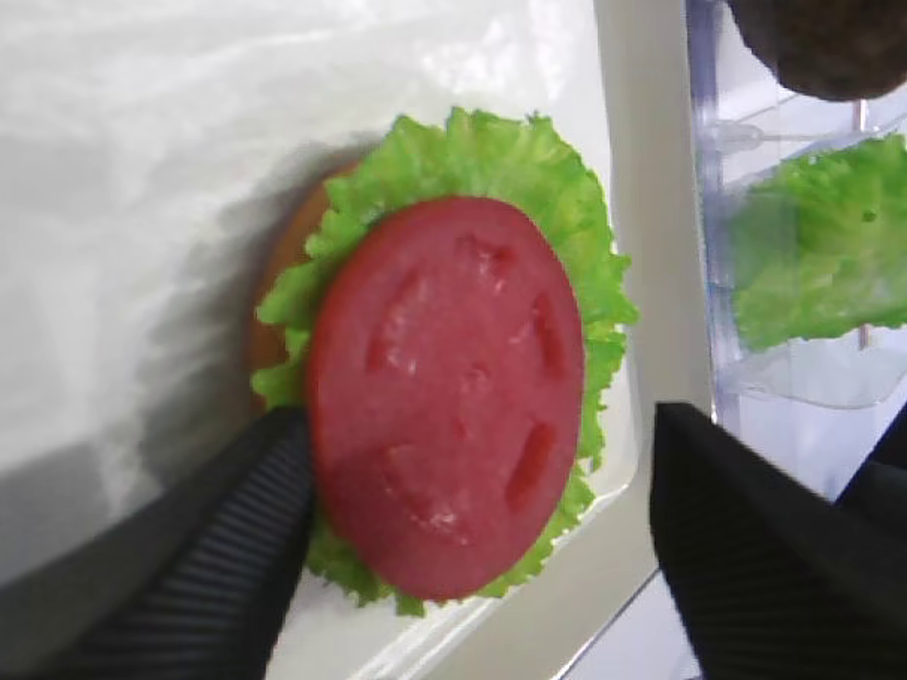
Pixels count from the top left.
Forward distance along the gripper's axis, fingertips to the red tomato slice at (444, 387)?
(A) 1.5cm
(B) 6.1cm
(C) 3.0cm
(D) 0.8cm
C
The gripper needs to line up with the red tomato slice at (444, 387); what side-to-side move does that take?
0.8cm left
